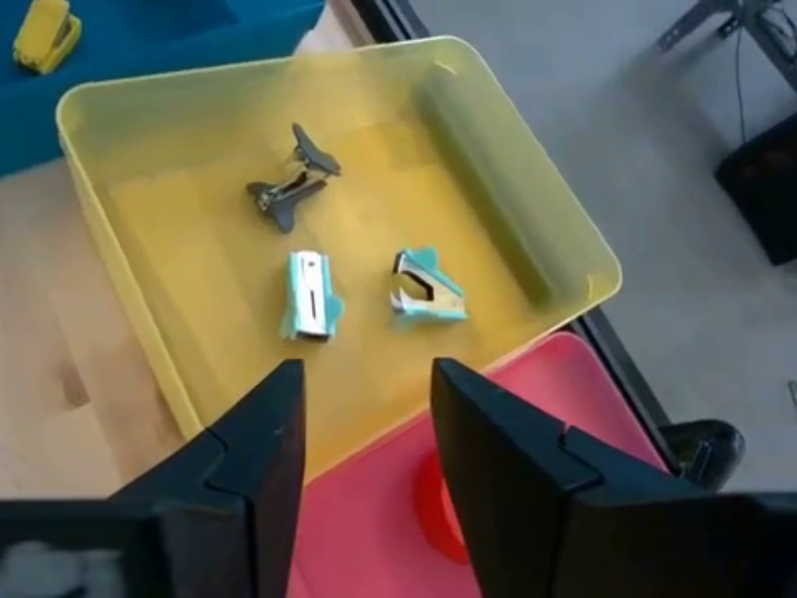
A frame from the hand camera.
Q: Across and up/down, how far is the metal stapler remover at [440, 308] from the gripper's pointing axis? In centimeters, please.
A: Right: 5.4 centimeters and down: 6.0 centimeters
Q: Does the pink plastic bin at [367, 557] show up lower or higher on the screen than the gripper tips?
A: Lower
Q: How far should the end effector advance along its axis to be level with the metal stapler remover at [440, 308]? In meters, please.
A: 0.197 meters
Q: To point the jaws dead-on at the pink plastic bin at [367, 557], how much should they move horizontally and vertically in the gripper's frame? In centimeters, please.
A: Right: 0.8 centimeters and down: 15.1 centimeters
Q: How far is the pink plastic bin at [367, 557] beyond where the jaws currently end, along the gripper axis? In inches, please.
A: 4.1 inches
